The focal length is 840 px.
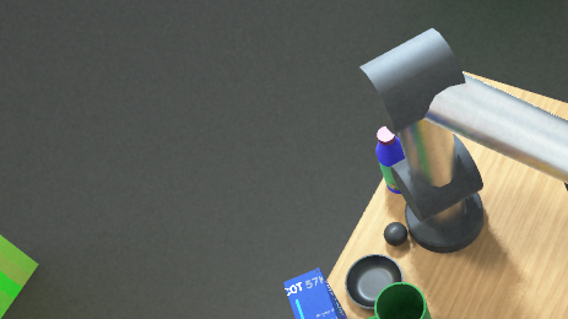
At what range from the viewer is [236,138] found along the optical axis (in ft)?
8.39

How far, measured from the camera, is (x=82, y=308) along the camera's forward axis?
239.4cm

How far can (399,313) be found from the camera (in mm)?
1396

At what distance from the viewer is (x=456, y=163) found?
1.29 m

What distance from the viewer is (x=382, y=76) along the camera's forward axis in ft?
3.61

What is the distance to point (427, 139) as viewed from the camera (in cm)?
118.9

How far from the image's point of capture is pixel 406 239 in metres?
1.47

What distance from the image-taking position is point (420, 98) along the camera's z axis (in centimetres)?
110.1

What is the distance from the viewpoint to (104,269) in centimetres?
244.1
